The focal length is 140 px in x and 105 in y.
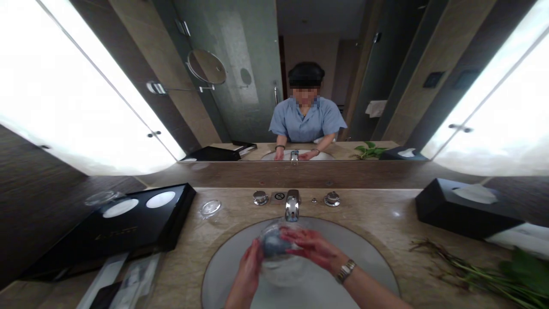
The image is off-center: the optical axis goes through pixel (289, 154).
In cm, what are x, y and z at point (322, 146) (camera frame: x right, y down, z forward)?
(21.2, -6.6, 86.6)

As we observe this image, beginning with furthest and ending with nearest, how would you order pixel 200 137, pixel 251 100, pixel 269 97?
pixel 251 100, pixel 269 97, pixel 200 137

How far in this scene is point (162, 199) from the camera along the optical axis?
505mm

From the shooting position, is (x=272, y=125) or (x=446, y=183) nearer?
(x=446, y=183)

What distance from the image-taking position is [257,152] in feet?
3.199

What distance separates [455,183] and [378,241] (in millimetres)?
333

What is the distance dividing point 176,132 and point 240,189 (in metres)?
0.636

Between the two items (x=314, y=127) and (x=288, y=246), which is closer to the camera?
(x=288, y=246)

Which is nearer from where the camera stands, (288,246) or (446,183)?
(288,246)

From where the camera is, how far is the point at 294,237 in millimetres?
373

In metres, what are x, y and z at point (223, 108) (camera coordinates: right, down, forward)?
(-0.705, -0.655, 1.459)

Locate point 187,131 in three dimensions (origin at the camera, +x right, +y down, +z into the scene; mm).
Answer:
(-673, -194, 898)

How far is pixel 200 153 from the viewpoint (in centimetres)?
87.0

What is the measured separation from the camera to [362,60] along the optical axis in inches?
66.02

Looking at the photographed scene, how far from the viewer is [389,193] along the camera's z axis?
0.561 meters

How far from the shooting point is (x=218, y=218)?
1.597 feet

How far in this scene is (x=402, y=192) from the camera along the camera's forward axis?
0.560m

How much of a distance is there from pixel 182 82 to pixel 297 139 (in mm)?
872

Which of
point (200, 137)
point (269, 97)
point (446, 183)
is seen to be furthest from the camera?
point (269, 97)

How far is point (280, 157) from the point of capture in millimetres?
872

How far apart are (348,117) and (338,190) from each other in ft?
6.570

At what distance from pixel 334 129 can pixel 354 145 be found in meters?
0.246

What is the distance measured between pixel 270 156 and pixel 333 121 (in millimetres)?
521
